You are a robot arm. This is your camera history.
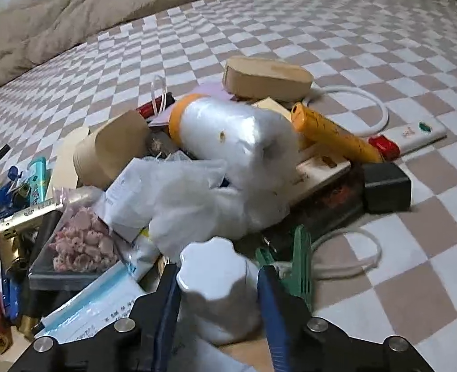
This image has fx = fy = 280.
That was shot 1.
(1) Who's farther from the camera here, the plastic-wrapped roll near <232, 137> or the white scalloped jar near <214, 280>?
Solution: plastic-wrapped roll
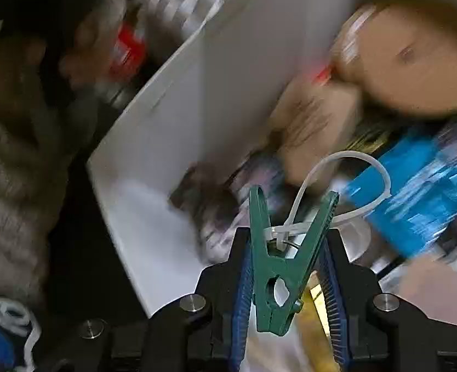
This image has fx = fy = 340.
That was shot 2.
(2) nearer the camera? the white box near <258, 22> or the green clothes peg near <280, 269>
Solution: green clothes peg
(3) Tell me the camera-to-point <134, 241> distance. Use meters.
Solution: 0.177
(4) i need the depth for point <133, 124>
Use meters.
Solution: 0.210
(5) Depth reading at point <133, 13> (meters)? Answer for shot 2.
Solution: 0.651
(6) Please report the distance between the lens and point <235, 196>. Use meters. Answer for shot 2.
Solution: 0.230
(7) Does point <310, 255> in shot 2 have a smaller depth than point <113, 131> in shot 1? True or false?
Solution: true
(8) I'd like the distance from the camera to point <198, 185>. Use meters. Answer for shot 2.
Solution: 0.253
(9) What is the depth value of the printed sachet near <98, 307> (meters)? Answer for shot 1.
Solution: 0.118
